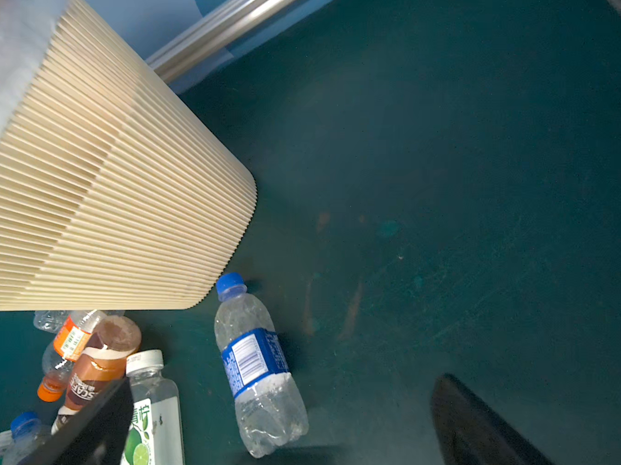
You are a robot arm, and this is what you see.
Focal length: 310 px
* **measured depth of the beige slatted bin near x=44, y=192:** 17.0 centimeters
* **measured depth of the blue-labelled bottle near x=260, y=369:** 27.3 centimeters
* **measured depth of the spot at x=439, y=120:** 32.8 centimeters
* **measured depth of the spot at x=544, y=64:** 30.6 centimeters
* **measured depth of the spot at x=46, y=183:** 16.9 centimeters
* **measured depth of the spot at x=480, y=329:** 27.3 centimeters
